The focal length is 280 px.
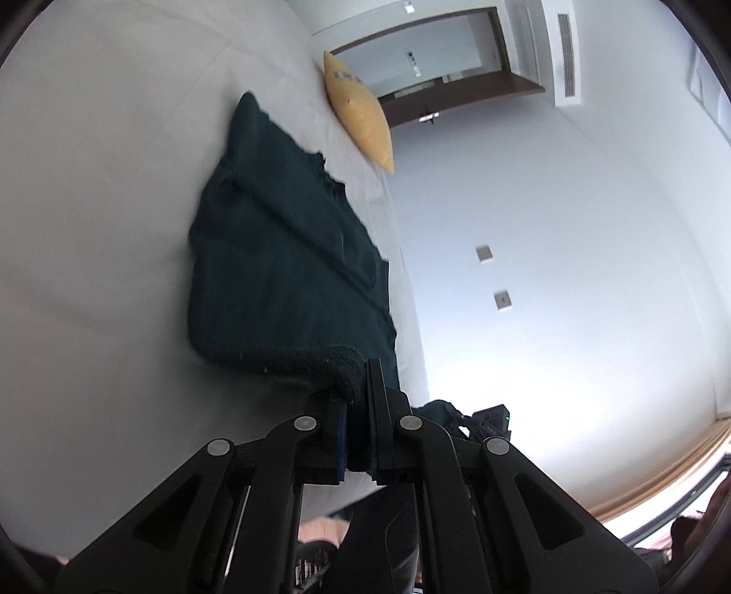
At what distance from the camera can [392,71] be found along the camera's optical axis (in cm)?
296.4

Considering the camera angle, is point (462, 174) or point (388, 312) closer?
point (388, 312)

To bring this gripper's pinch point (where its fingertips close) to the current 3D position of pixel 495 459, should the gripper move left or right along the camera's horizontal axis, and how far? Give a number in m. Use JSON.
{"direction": "right", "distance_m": 0.037}

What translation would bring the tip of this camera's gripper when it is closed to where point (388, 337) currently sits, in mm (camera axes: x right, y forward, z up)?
(65, 459, -51)

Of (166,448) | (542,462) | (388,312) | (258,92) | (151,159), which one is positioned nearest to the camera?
(166,448)

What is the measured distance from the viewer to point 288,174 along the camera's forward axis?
369mm

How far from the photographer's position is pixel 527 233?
5.447 feet

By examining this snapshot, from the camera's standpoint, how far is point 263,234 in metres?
0.300

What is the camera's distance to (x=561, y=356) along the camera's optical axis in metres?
1.343

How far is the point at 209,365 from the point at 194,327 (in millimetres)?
33

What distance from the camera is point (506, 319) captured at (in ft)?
5.166

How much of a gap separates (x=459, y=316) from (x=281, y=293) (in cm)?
159.5

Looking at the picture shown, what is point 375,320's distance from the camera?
0.555 m

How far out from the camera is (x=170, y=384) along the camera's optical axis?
160mm

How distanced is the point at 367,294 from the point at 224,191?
34.6cm

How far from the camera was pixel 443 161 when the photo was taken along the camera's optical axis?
7.047 feet

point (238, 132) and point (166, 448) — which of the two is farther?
point (238, 132)

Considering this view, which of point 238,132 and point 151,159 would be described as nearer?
point 151,159

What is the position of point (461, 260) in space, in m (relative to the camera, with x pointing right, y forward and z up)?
(0.707, 1.824, 0.244)

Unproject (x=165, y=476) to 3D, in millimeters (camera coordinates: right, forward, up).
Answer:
(-128, 126, -120)

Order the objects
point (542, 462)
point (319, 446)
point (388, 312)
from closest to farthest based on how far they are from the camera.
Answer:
point (319, 446) → point (388, 312) → point (542, 462)

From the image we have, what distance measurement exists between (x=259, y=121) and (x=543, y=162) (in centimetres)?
232.1

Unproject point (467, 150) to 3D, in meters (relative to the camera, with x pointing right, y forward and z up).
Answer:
(0.948, 2.085, 1.265)

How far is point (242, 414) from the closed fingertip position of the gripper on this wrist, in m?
0.142

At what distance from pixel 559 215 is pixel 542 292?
24.04 inches

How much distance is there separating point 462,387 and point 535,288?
779 millimetres

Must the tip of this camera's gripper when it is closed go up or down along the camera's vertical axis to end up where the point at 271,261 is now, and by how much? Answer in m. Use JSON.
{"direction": "up", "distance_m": 0.074}
